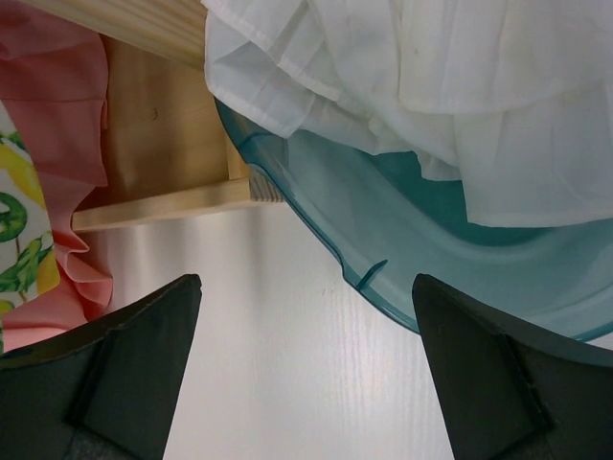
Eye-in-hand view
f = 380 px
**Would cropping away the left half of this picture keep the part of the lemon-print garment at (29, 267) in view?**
No

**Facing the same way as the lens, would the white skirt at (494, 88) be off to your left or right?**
Right

